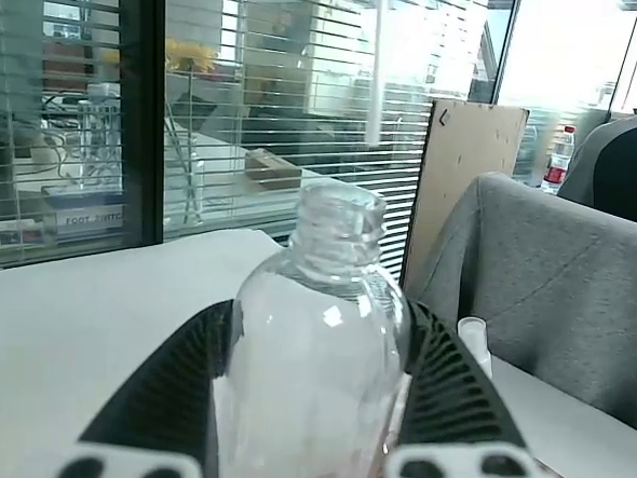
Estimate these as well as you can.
Which one is closer to the lens, the surface at (106, 262) or the surface at (418, 245), in this image? surface at (106, 262)
What's the distance to the surface at (191, 281) from the camera position, in millimeters? Leave out the unit. 677
Let me know the depth of the surface at (201, 264). Measure in millimeters. Leave out the unit. 731
What's the distance between the surface at (62, 339) and the surface at (191, 281), in millimeters? Leave out the unit. 192
Which object lies further away from the lens, the surface at (62, 339) or the surface at (158, 18)? surface at (158, 18)
